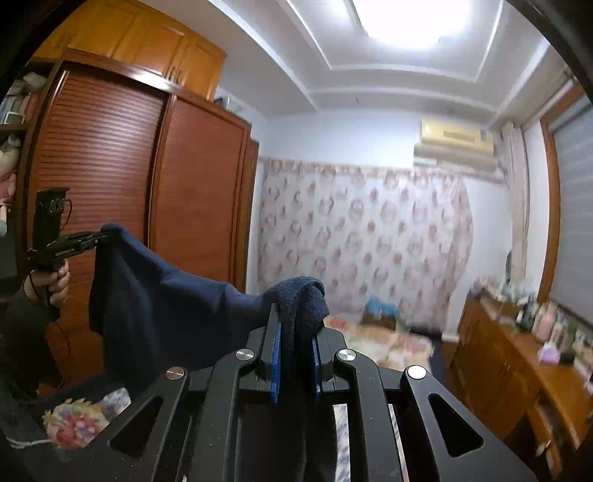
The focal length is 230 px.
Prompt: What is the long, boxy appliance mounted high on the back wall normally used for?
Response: It is an air conditioner, normally used for cooling a room.

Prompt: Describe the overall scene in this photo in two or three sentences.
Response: A dark blue cloth is held up in the foreground of a bedroom, with a black gripper at the bottom of the view and a hand holding another black device on the left. Behind it are a tall brown wooden wardrobe, a patterned curtain, a bed and a wooden counter crowded with small items. A bright ceiling light shines from above.

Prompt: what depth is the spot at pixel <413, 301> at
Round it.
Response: The spot at pixel <413, 301> sits about 1.9 meters away.

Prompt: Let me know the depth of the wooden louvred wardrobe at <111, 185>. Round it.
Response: Looks like 0.8 meters.

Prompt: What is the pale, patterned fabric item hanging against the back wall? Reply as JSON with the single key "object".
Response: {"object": "curtain"}

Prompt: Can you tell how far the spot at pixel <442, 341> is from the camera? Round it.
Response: About 1.8 meters.

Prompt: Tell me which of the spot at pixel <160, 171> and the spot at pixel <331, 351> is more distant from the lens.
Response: Looks like the spot at pixel <160, 171>.

